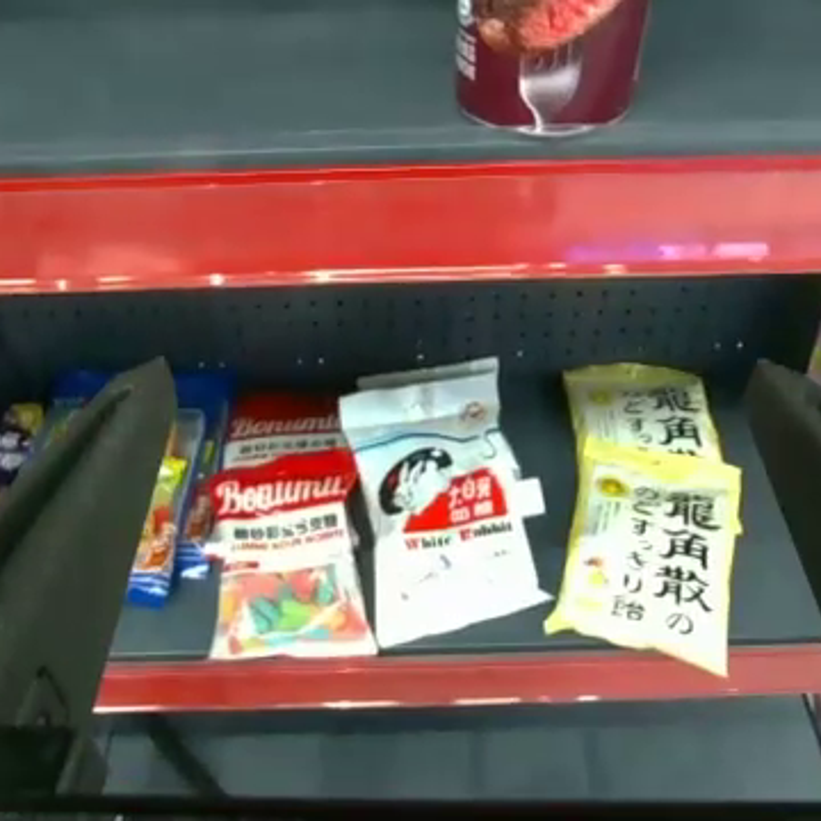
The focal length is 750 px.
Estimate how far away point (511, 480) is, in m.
0.625
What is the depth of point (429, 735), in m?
0.910
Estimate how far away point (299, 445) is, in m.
0.670
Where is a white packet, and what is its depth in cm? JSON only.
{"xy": [448, 505], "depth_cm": 61.3}
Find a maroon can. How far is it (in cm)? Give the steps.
Location: (553, 58)
Endpoints: (457, 68), (639, 68)
Size in the image = 639 − 457 = 182 px
Physical size ≈ 6.3 cm
Depth = focal length × physical size ÷ size in the image = 750 × 6.3 ÷ 182 = 26.0 cm
